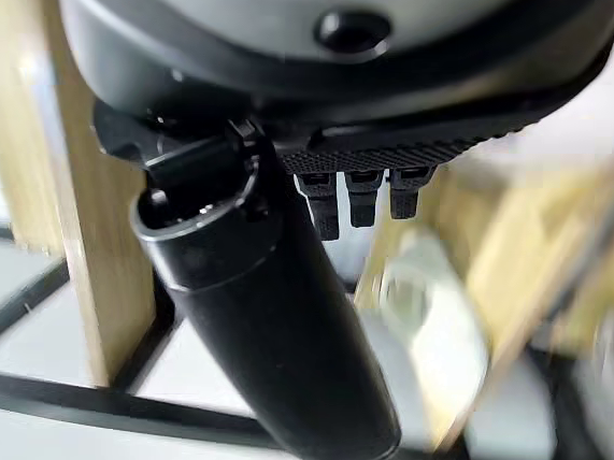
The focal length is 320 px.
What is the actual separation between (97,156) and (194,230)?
0.787ft

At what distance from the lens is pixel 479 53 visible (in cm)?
4.5

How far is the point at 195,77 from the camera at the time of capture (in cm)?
4.9

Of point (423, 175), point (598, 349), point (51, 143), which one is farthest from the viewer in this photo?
point (598, 349)

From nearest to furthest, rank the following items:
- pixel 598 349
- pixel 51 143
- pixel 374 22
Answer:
pixel 374 22 < pixel 51 143 < pixel 598 349

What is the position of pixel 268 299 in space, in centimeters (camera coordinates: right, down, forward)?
(-0.8, 1.4, 6.3)

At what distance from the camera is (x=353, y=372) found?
80mm

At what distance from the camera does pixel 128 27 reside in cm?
4.5

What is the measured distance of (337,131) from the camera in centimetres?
6.0

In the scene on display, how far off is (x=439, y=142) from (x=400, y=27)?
0.03 meters

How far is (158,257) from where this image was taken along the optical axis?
0.191ft

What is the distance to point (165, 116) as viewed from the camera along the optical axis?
5.8 cm

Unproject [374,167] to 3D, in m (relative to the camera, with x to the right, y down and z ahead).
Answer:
(0.017, -0.016, 0.080)

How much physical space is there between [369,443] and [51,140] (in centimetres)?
26.0

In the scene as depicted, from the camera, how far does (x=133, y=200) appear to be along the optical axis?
6.4 centimetres

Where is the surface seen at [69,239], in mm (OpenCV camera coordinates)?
(-185, 8, 259)

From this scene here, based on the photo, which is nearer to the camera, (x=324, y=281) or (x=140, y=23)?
(x=140, y=23)

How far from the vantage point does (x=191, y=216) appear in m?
0.07

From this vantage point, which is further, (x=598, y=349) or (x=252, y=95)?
(x=598, y=349)

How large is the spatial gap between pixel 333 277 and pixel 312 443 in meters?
0.05

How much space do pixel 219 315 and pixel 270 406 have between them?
29 mm

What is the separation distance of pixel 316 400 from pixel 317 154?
2.26 inches

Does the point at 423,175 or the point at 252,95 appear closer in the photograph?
the point at 252,95
